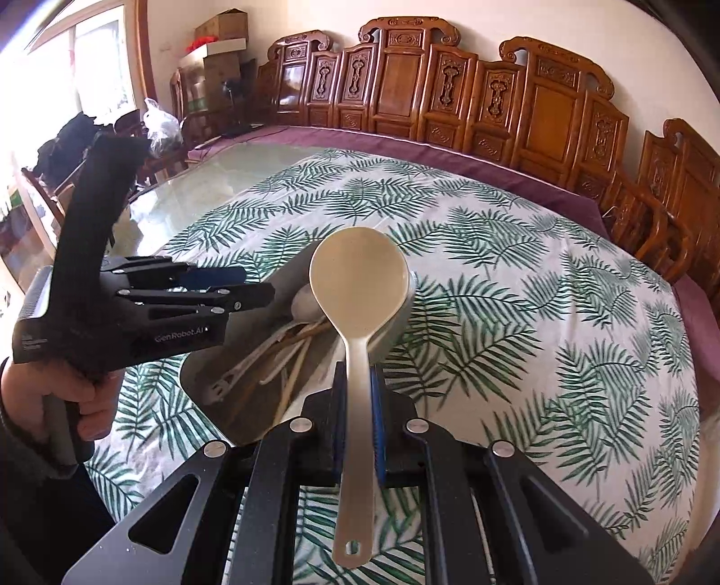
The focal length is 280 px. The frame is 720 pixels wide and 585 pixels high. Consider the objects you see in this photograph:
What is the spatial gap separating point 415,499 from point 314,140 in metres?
1.311

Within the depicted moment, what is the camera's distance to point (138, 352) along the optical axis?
0.093 meters

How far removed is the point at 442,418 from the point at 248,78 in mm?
2150

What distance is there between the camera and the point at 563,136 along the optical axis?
0.727 m

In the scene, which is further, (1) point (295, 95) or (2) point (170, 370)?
(1) point (295, 95)

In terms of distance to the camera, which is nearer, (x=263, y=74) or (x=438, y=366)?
(x=438, y=366)

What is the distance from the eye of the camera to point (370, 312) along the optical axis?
0.450 feet

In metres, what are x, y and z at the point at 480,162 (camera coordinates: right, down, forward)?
(0.478, -0.553, 0.910)

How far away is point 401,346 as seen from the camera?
0.262m

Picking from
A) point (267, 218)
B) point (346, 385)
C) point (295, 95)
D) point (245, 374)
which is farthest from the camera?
point (295, 95)

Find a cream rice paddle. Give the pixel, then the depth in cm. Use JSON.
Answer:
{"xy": [360, 279], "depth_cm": 14.2}

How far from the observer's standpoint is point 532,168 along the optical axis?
87.7 cm

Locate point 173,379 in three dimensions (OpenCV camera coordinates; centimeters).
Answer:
(-19.2, 7.8, 23.3)

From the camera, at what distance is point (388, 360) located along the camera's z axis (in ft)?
0.830

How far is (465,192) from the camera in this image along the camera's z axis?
48.4 cm

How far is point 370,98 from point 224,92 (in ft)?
3.067

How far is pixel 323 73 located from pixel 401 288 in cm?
161.5

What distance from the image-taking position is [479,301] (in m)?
0.298
